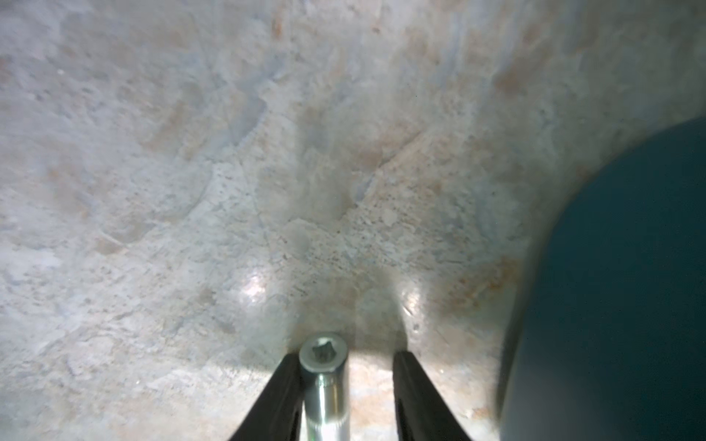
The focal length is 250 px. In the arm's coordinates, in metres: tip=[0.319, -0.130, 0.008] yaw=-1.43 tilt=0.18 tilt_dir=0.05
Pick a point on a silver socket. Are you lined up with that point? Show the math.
Silver socket: pixel (324, 350)
Going straight down, the gripper lands at: (349, 364)
Offset right in the picture ≈ -0.009 m
Offset up in the picture ≈ 0.009 m
Picture right, in the arm's axes = (cos(yaw), sin(yaw)) = (cos(-1.43), sin(-1.43)) = (0.140, -0.990)
Picture up, in the arm's axes = (-sin(yaw), cos(yaw)) = (0.990, 0.140)
Move = offset right * picture right + offset up * picture up = -0.009 * (0.140, -0.990) + 0.009 * (0.990, 0.140) = (0.008, 0.010) m
Goal = tip + move = (0.319, -0.130) + (0.008, 0.010) = (0.327, -0.120) m
Distance to move = sqrt(0.008^2 + 0.010^2) = 0.013 m
Lined up (within 0.02 m)? 0.013 < 0.02, so yes
